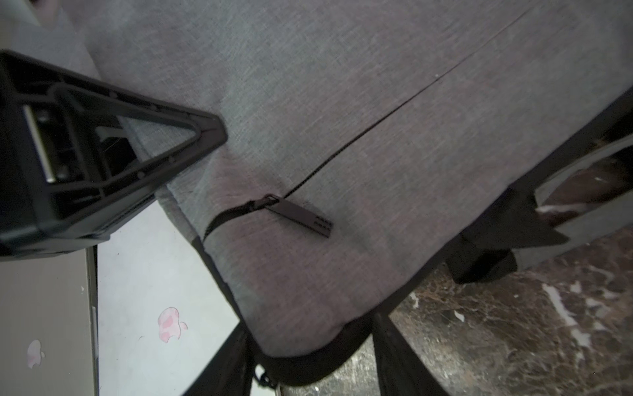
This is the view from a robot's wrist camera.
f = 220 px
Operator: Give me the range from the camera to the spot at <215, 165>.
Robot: 11.5cm
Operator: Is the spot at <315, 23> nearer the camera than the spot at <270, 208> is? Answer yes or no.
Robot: No
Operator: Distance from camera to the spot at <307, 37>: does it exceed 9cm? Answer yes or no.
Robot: Yes
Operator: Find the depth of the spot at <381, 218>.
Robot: 10.9cm
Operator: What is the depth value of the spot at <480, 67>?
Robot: 12.1cm
